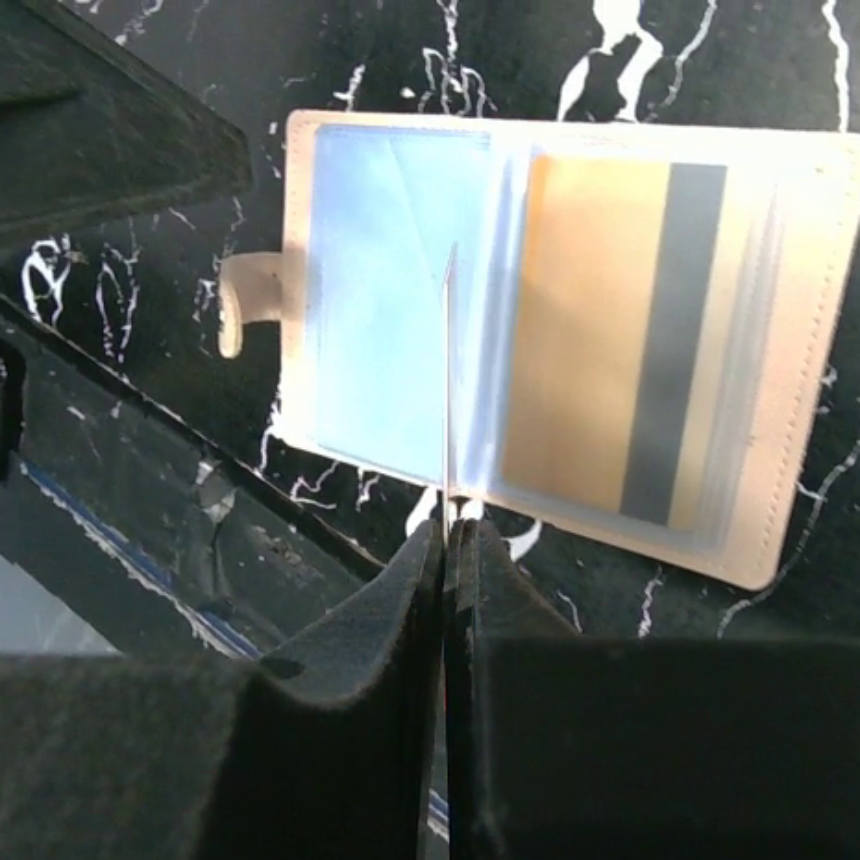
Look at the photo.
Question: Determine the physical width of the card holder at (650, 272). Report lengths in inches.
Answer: Probably around 4.0in.

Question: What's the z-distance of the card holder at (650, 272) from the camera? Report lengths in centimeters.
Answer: Looks like 17.1cm.

